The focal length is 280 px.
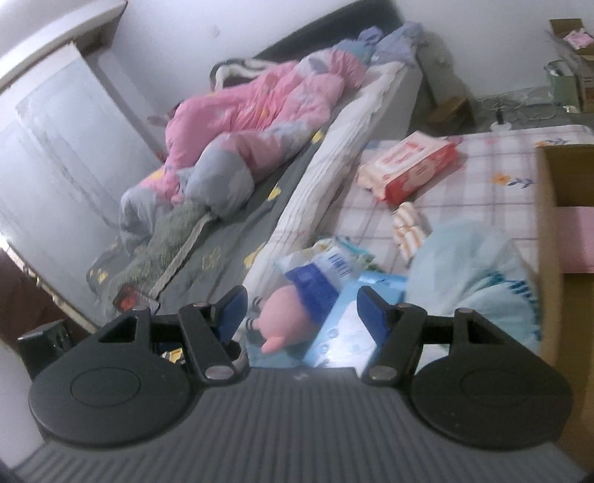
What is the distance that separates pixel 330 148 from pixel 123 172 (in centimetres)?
266.8

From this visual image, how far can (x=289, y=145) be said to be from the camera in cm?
80.2

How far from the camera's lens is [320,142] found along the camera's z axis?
0.814 m

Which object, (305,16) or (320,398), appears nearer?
(320,398)

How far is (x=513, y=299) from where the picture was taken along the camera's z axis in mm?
178

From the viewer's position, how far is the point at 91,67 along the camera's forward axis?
8.249 feet

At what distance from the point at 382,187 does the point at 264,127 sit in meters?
0.799

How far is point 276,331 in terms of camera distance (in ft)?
1.134

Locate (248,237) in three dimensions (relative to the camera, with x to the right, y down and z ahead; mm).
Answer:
(-123, 17, 617)

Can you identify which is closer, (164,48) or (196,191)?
(196,191)

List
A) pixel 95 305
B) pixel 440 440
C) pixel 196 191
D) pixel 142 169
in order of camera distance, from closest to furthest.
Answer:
1. pixel 440 440
2. pixel 196 191
3. pixel 95 305
4. pixel 142 169

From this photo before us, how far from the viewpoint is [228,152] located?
0.712m

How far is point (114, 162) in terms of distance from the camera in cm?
237.3

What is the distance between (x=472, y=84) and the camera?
4.618 ft

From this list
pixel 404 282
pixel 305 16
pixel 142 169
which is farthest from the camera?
pixel 142 169

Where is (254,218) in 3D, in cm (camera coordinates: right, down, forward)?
(-11.4, -2.7, 65.4)

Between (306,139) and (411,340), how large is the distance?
0.833 m

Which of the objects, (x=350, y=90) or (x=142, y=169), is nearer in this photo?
(x=350, y=90)

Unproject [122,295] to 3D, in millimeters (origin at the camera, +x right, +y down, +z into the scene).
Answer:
(-490, 180, 622)

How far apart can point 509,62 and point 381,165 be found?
160.1 cm

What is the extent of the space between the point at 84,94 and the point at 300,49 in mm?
2418

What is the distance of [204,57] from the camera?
2.331 m

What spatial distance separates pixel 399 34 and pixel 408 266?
151.8 cm
